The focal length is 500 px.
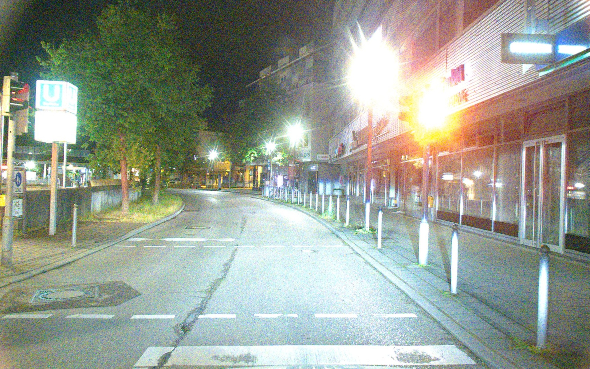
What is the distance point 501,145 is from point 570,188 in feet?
11.6

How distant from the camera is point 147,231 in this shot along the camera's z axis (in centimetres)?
1483

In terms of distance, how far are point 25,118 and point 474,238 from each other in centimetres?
1078

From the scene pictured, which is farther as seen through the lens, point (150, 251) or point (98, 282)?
point (150, 251)

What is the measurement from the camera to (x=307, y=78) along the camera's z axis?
178 feet

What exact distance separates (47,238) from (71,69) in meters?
5.95

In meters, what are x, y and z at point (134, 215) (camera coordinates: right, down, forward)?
(-6.21, 1.20, 18.60)

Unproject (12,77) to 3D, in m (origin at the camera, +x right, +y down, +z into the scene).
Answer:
(-4.89, -1.69, 8.43)

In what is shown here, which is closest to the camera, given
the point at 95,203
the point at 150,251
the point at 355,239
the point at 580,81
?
the point at 580,81

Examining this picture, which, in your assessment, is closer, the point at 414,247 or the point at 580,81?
the point at 580,81

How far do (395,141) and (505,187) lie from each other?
351 inches

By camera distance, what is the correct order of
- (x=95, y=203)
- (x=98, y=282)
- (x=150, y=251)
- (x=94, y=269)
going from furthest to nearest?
1. (x=95, y=203)
2. (x=150, y=251)
3. (x=94, y=269)
4. (x=98, y=282)

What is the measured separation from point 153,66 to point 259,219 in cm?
722

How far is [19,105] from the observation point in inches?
329

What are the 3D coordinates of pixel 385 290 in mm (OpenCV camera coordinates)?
(1235, 1486, 7129)

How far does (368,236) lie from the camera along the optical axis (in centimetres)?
1364

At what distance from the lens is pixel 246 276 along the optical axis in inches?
318

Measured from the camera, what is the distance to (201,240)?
42.5 ft

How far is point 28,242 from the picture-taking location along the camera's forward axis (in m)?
11.7

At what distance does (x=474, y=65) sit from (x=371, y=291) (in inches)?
286

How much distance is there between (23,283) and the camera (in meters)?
7.29

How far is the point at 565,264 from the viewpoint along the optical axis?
30.1ft

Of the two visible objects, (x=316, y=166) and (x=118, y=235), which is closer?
(x=118, y=235)
